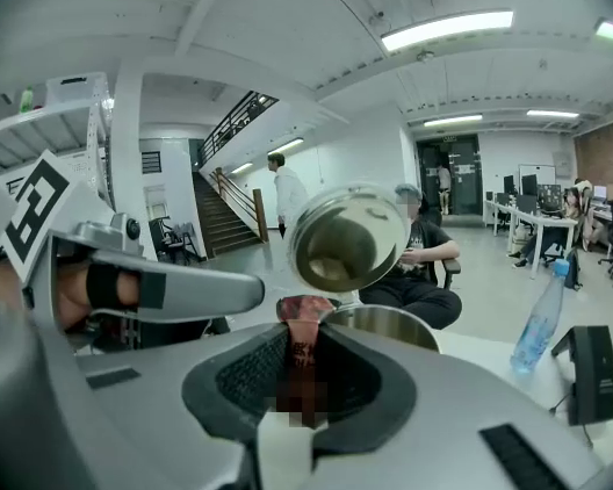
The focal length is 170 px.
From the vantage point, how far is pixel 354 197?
13.5 centimetres

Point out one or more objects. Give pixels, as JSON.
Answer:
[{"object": "flat red tea bag", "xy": [303, 321]}]

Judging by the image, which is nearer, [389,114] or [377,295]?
[377,295]

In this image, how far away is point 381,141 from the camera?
3005mm

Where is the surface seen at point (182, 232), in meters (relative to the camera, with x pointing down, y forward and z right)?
(-0.225, 3.011, -2.408)

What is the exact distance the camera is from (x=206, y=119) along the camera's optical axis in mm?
5448

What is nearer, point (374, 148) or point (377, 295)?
point (377, 295)

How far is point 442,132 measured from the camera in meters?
3.409

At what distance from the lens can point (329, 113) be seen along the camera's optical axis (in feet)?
8.880

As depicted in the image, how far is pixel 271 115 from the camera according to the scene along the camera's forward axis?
3.041 metres

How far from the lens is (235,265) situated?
281.1 cm

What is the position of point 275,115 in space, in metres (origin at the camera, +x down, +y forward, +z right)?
(-2.567, 2.974, -0.617)

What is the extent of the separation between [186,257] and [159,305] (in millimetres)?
4138

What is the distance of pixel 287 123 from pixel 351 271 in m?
3.803

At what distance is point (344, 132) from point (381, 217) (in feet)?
13.625

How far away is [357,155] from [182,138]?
7671 millimetres

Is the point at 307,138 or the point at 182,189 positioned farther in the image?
the point at 307,138

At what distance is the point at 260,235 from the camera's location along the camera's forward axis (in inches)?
162.51
